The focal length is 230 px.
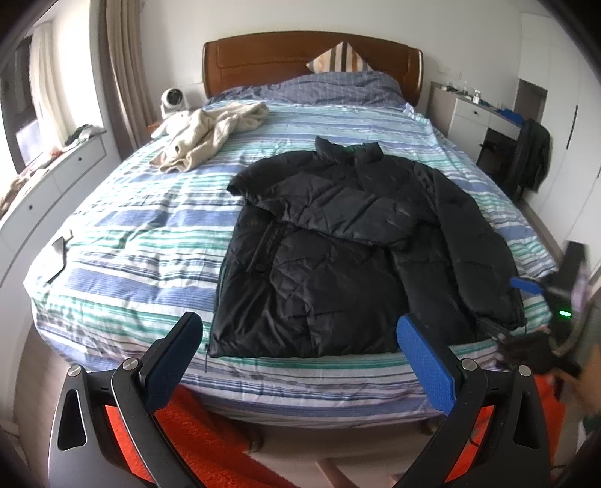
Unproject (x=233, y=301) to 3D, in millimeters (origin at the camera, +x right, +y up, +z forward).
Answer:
(-80, -64, 273)

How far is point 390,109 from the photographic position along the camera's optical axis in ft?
4.225

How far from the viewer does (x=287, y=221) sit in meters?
0.419

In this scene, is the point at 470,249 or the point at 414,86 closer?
the point at 470,249

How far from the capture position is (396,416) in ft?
1.019

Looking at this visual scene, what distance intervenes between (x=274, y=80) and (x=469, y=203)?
174.8 centimetres

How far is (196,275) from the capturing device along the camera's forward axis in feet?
1.162

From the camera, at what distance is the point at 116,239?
40.0 cm

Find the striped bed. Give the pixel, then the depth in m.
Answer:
[150, 240], 0.415 m

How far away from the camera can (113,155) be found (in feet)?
4.751

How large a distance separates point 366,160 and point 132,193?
69.1cm

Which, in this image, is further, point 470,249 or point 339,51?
point 339,51

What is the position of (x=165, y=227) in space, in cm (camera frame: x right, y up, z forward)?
(-29.0, 4.8, 44.5)

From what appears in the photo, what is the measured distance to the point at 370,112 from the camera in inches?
46.99

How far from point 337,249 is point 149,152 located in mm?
869

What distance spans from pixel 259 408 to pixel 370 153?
703mm

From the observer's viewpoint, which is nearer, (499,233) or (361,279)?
(361,279)

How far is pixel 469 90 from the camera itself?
4.739ft
